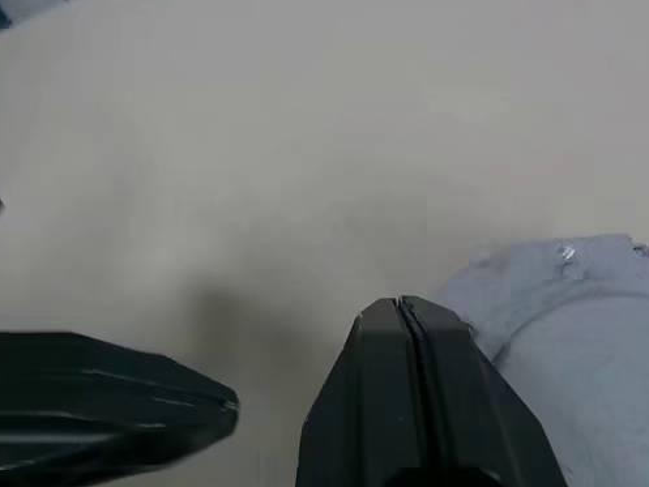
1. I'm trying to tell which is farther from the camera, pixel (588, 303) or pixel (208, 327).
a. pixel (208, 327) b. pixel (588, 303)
a
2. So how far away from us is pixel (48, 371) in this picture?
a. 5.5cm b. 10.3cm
b
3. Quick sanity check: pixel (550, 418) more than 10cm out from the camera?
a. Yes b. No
b
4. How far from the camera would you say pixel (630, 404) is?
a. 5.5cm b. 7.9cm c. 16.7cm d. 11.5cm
b
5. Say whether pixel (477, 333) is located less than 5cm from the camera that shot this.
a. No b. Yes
a
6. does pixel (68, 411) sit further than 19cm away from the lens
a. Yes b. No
b
